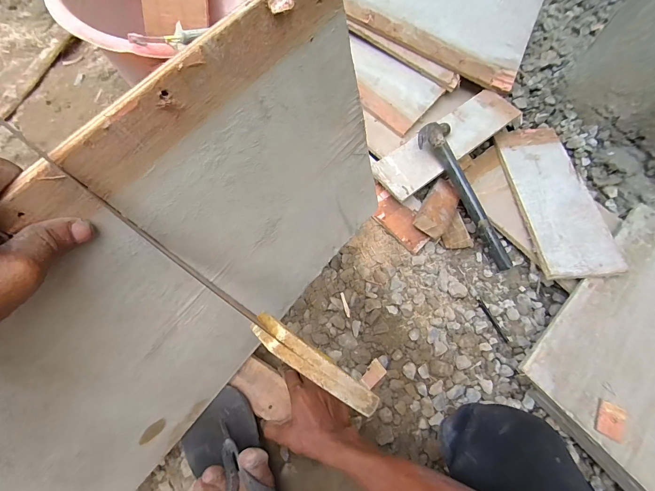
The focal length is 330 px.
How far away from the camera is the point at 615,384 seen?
0.498 meters

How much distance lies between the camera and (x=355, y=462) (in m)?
0.376

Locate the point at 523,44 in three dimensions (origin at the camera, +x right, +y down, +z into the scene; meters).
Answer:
(0.431, -0.442, 0.728)

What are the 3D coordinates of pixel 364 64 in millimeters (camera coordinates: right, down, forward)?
(83, -402, 734)

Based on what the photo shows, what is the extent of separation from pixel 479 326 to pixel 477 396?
11.2 cm

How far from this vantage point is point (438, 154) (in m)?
0.617

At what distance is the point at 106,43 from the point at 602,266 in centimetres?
86.7

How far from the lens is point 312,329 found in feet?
1.824

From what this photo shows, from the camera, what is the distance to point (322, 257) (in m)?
0.494

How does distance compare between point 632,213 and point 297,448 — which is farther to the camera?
point 632,213

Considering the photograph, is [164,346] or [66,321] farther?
[164,346]

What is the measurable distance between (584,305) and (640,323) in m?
0.088

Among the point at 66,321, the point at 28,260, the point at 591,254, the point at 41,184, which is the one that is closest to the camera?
the point at 28,260

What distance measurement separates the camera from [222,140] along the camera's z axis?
26.6 centimetres

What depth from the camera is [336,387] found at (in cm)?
27.2

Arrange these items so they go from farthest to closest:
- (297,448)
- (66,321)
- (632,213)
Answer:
(632,213)
(297,448)
(66,321)

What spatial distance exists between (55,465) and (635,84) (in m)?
1.011

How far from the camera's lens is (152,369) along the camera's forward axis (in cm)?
33.4

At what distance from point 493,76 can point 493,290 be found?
46.8 centimetres

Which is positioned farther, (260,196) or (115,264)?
(260,196)

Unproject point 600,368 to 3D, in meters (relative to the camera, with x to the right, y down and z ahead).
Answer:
(0.414, 0.187, 0.502)

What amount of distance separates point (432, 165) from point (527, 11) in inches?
18.22

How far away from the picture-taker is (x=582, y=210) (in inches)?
24.84
